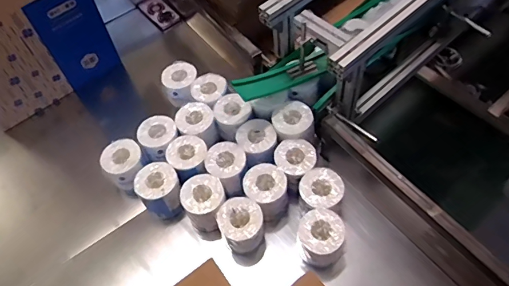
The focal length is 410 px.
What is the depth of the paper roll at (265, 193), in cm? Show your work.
Edges: (265, 163), (265, 221)
True size ≈ 13.8 cm
Size in the image = 221 − 163 = 58 px
Distance from the camera = focal length × true size ÷ size in the image = 410 × 13.8 ÷ 58 = 97.6 cm
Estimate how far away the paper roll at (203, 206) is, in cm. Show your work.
Edges: (205, 173), (205, 232)
True size ≈ 14.1 cm
Size in the image = 232 − 173 = 59 px
Distance from the camera = focal length × true size ÷ size in the image = 410 × 14.1 ÷ 59 = 98.0 cm
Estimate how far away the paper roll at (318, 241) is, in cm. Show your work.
Edges: (321, 207), (321, 267)
True size ≈ 13.3 cm
Size in the image = 267 − 207 = 60 px
Distance from the camera = focal length × true size ÷ size in the image = 410 × 13.3 ÷ 60 = 90.9 cm
